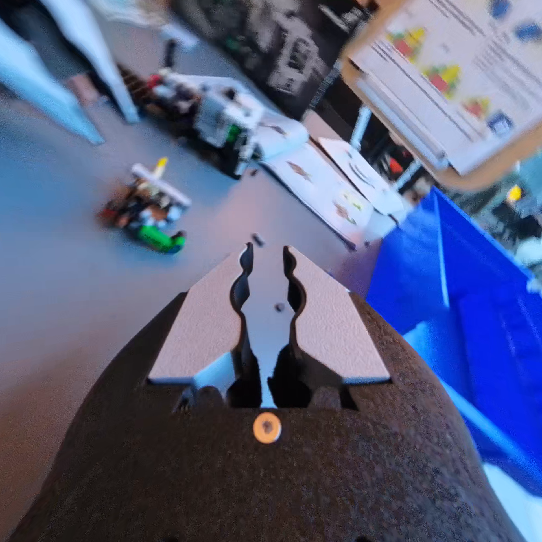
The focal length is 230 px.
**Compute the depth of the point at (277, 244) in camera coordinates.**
~10.3 in

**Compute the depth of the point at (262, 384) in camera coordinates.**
~6.8 in

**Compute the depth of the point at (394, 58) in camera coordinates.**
~14.9 in

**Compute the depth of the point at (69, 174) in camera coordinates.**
~7.2 in

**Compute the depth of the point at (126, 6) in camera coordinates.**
~15.0 in

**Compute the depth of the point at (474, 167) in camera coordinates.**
~13.9 in

